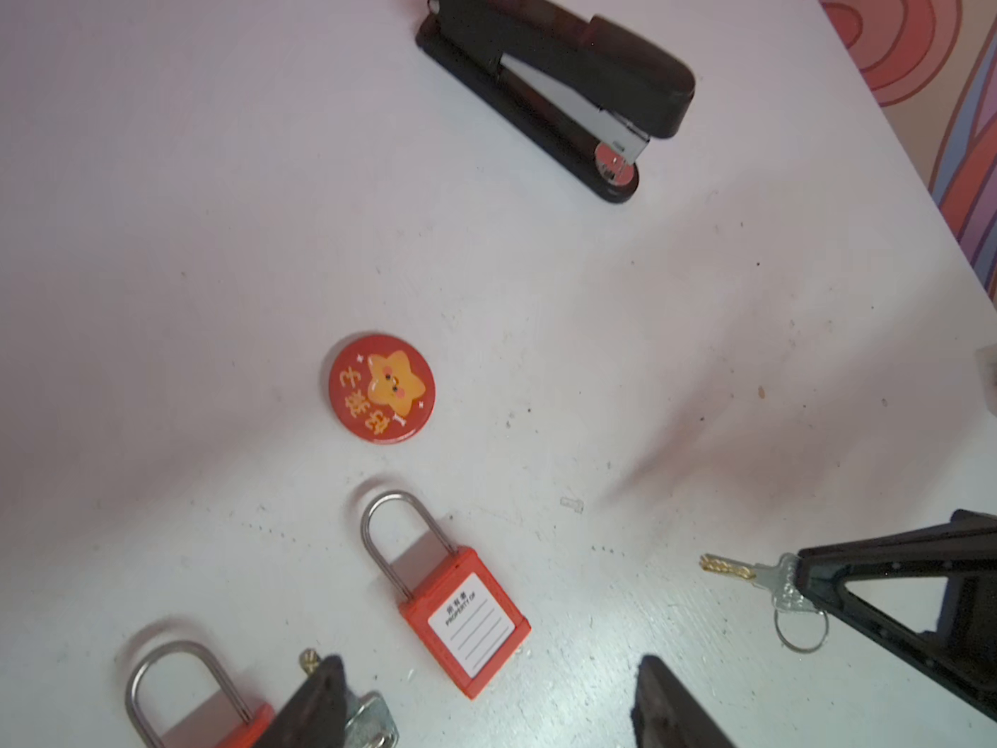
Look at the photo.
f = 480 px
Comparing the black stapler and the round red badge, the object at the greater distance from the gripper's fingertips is the black stapler.
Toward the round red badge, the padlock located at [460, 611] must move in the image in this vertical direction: up.
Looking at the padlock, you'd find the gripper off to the right in this shot.
